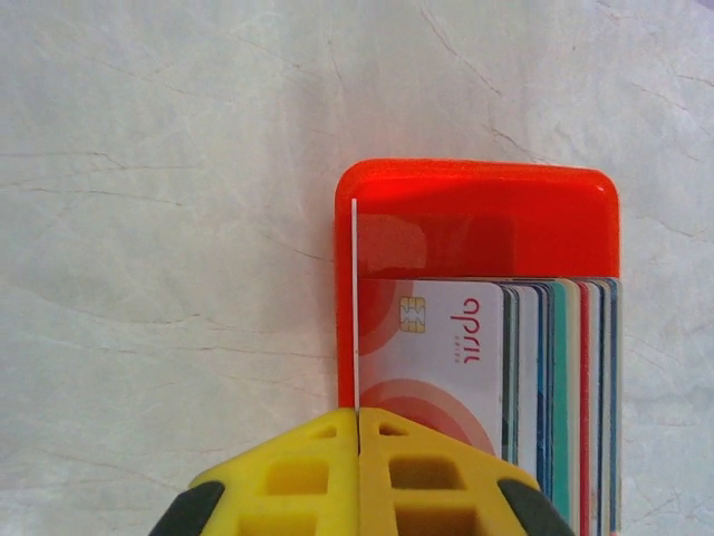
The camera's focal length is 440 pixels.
Prompt: What's farther from the viewpoint: point (608,491) or the red box at pixel (481,212)?
Response: The red box at pixel (481,212) is more distant.

Prompt: How far is point (666,299) located from the red box at pixel (481,212), in centimeters? A rough figure will do.
Response: Around 12 cm.

Prompt: Estimate the depth separation of point (666,299) relative to point (481,31). Use centimeters. A rough figure will do.
Response: Around 4 cm deeper.

